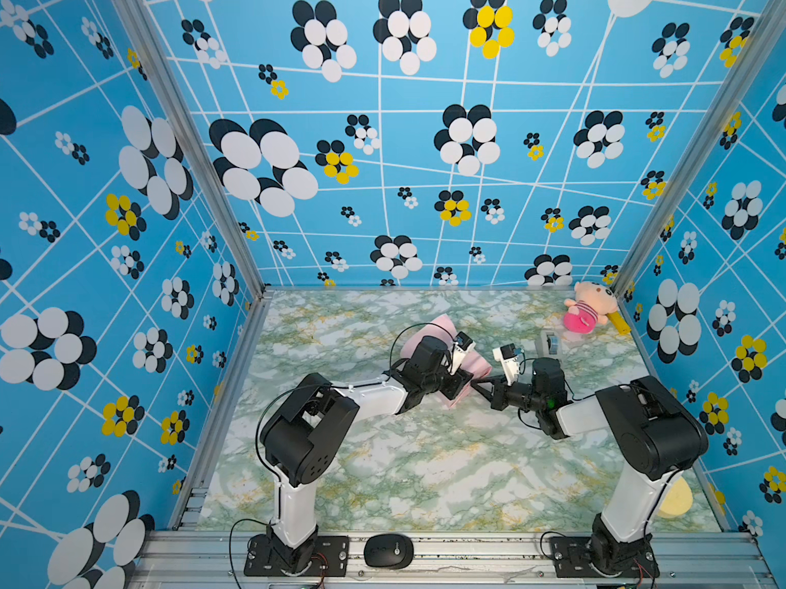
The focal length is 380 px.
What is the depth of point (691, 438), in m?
0.50
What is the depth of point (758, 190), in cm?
75.8
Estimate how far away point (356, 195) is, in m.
1.02
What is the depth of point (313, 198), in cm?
102.1
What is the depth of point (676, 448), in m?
0.50
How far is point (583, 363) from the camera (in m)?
1.04
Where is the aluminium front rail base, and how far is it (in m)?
(387, 573), 0.738 m
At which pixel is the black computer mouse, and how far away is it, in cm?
(393, 550), 73.9 cm
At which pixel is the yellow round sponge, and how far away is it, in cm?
(678, 499), 79.1 cm
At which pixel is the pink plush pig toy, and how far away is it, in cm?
(592, 304), 109.5 cm
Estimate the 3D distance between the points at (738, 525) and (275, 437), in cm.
97.2
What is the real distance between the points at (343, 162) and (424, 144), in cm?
20.9
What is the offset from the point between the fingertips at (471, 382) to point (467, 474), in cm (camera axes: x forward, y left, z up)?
-7.9, 2.1, -19.9
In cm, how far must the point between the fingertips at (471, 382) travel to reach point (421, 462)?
22.5
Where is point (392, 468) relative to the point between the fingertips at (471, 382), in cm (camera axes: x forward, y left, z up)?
-6.8, 19.4, -18.8
